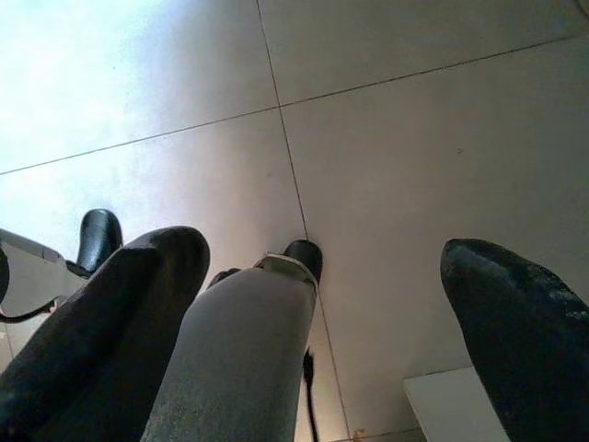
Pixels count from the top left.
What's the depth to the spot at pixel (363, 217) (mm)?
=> 594 mm
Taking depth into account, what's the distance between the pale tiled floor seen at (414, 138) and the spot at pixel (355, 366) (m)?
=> 0.377 m
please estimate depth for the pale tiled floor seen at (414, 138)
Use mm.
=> 583 mm
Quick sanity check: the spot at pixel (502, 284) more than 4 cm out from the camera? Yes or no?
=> yes
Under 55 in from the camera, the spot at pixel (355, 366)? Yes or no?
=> yes
